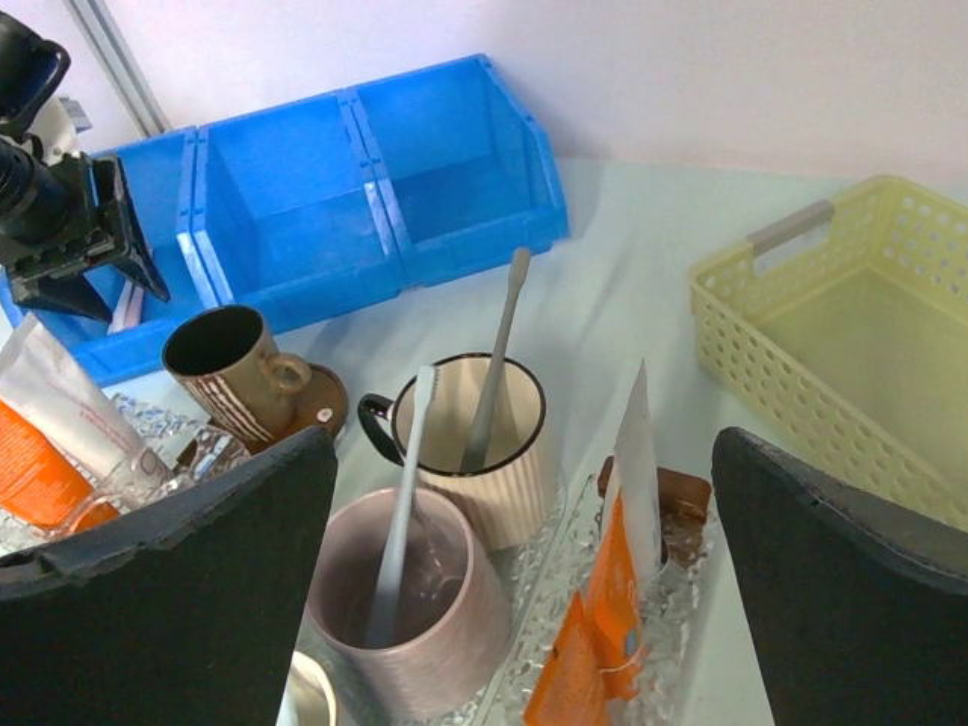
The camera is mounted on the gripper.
fingertips → the orange toothpaste tube located at x=587, y=637: 12.5 cm.
